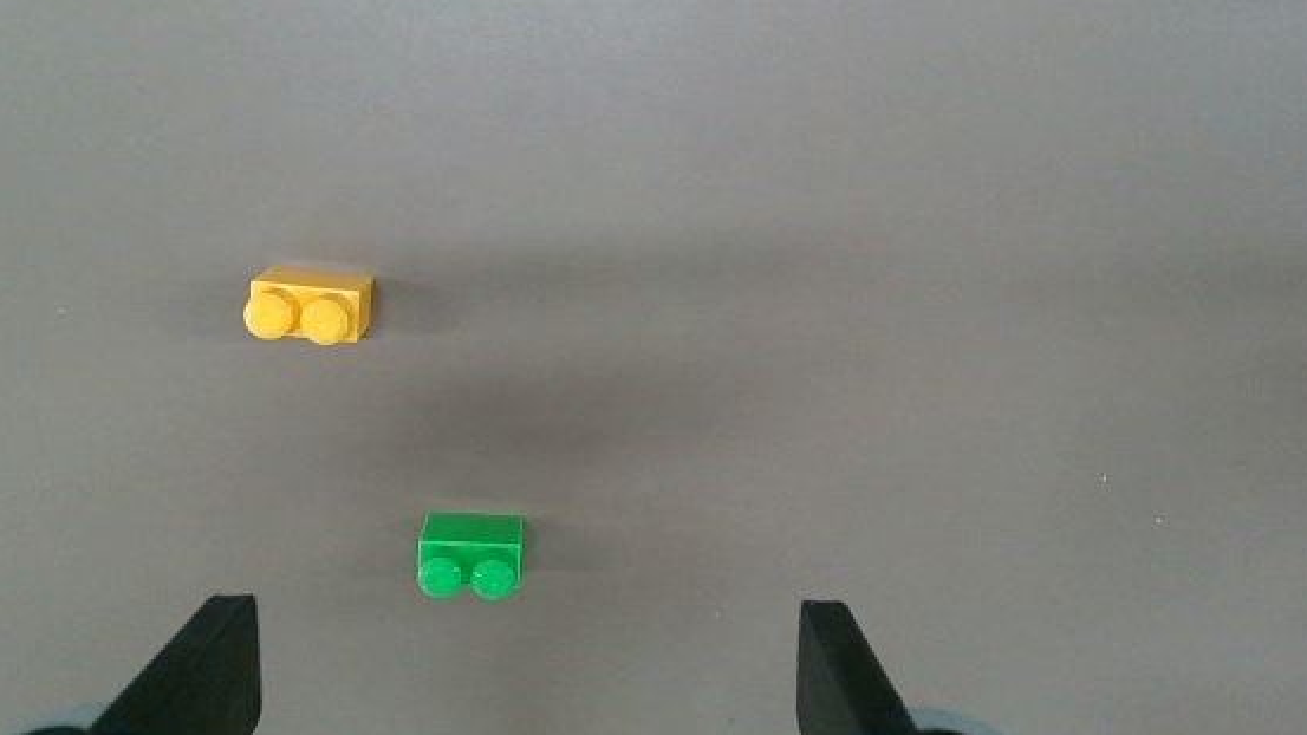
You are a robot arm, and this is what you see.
**Estimate the green brick's real width, not how big it looks in the image.**
6 centimetres

**Find the distance between the yellow block at (291, 301) and the green brick at (471, 549).**
19 centimetres

**How big is the yellow block along its longest side?**
7 centimetres

